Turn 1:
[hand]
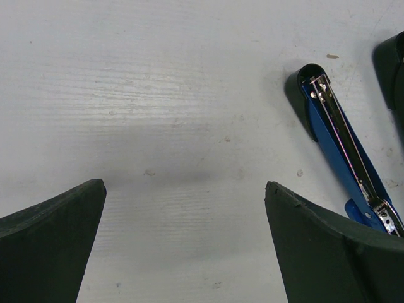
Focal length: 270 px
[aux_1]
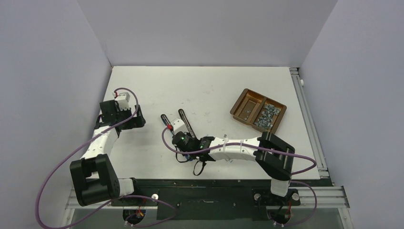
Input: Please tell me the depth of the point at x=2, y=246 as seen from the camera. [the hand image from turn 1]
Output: about 2.7 inches
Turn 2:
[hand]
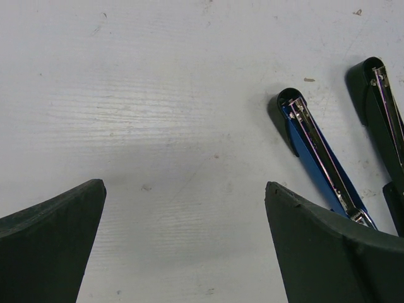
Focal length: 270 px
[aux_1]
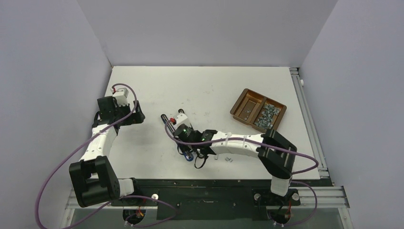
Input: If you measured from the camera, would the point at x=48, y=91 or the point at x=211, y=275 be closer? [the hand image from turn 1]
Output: the point at x=48, y=91
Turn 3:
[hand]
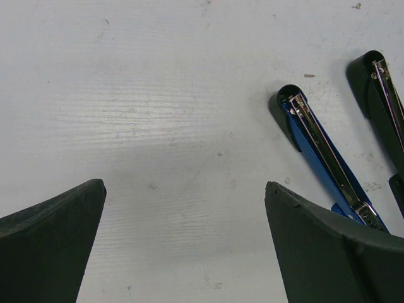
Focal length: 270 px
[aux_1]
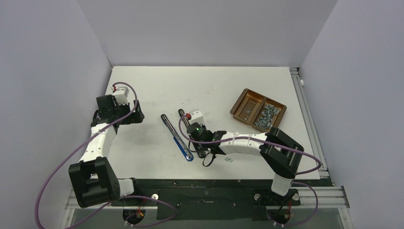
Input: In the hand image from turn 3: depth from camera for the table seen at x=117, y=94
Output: about 9.7 inches
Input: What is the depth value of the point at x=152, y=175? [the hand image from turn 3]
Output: about 10.0 inches
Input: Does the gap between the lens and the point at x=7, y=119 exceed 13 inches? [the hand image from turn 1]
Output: no
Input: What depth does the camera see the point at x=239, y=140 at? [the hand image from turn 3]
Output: about 10.7 inches
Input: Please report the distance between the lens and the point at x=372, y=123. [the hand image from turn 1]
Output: about 10.5 inches
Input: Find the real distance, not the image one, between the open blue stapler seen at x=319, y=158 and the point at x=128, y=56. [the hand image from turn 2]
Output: about 7.7 inches
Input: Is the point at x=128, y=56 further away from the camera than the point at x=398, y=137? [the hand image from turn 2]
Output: no
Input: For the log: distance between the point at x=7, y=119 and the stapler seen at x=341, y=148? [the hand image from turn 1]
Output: about 10.4 inches
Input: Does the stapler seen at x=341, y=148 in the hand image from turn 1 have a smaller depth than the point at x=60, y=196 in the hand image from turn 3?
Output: no
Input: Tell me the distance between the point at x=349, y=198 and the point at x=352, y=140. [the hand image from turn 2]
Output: about 2.6 inches
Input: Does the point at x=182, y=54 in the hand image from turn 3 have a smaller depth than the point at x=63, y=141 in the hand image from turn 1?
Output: no
